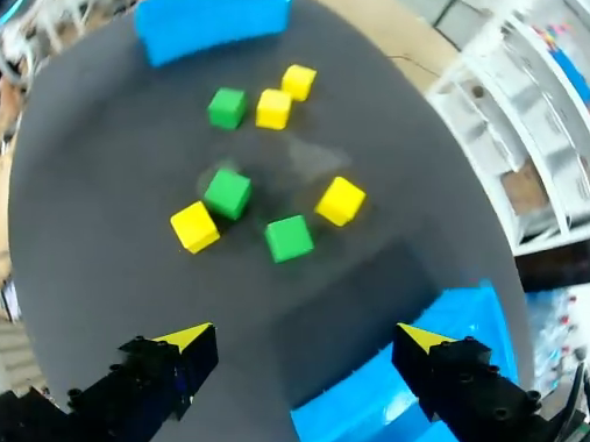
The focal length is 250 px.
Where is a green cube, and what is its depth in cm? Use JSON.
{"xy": [289, 237], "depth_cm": 19.3}
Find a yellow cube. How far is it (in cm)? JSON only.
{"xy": [193, 226], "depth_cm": 17.9}
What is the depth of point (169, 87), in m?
0.225
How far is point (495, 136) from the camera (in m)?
1.002
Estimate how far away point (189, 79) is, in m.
0.233
